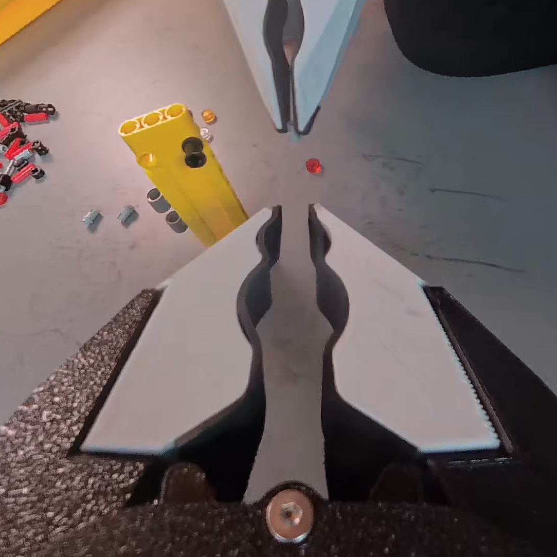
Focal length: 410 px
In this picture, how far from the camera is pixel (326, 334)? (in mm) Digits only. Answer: 184
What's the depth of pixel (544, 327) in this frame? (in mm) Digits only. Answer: 163
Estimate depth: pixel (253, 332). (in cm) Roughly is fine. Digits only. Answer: 10
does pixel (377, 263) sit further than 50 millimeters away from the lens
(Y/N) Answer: Y
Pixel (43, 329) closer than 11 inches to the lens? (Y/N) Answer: Y
